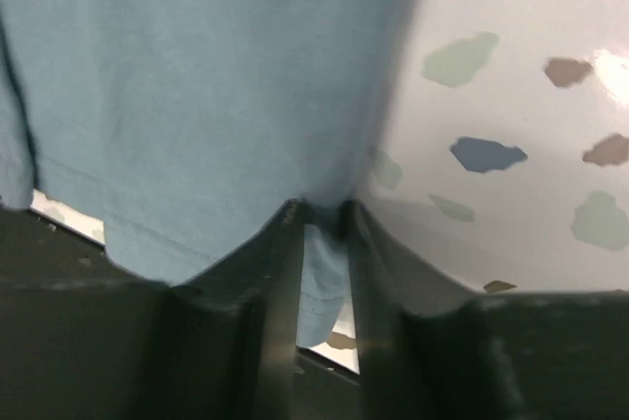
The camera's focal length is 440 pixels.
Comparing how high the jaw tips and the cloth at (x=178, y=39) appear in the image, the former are lower.
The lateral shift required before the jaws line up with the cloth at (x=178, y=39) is 45 mm to the left.
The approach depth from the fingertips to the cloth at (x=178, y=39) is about 33 mm.
